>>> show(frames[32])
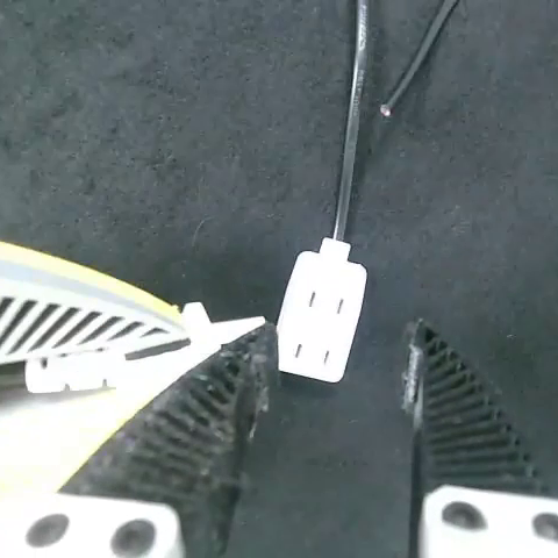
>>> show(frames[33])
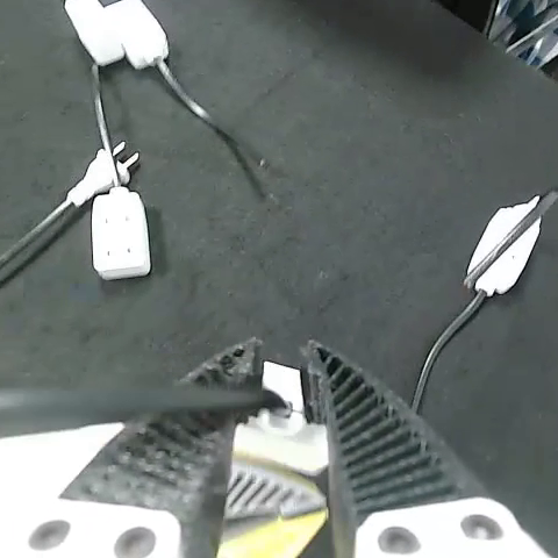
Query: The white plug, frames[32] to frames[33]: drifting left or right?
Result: Left
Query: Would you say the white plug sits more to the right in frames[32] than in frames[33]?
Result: Yes
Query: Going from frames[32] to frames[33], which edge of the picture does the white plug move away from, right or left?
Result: Right
